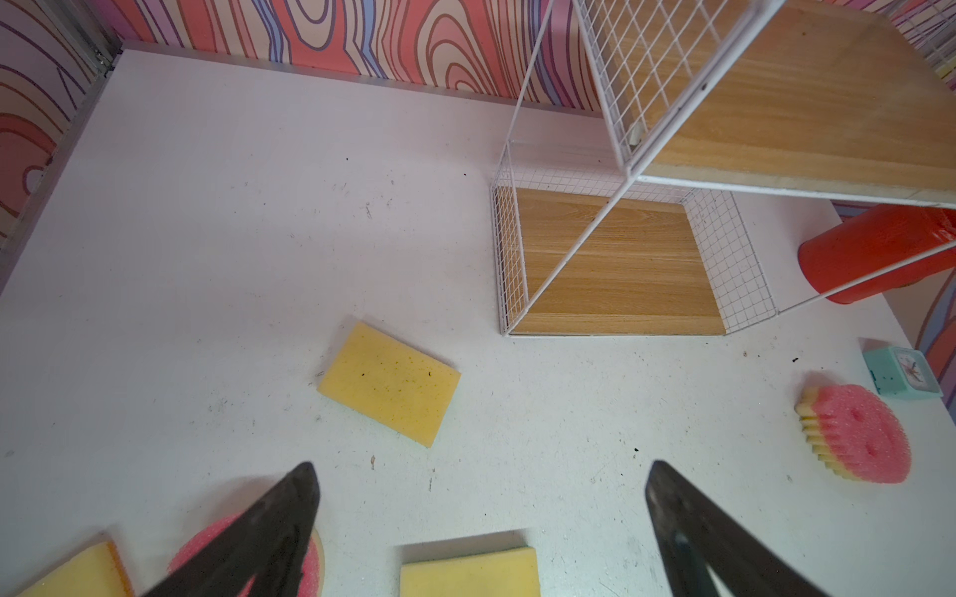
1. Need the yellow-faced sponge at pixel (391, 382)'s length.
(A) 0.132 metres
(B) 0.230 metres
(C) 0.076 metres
A
